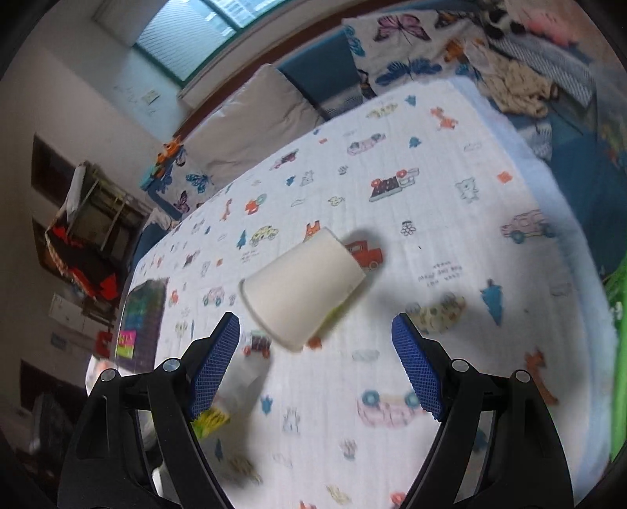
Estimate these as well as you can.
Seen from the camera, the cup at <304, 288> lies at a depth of 6in.
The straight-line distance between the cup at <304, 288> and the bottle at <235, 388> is 6in.
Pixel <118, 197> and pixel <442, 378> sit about 88in from each other.
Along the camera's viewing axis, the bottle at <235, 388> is 9in out.
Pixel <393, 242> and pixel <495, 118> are 8in apart.
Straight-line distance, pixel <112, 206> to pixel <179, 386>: 89in.
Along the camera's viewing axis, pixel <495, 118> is 7in out.
